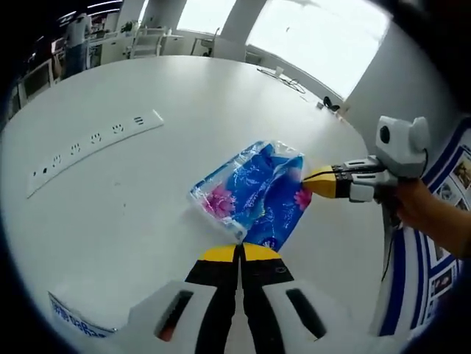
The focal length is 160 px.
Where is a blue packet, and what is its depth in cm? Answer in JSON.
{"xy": [254, 195], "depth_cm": 14.6}
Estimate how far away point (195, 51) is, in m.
2.09
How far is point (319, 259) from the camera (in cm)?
17.5
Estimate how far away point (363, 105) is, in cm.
129.2
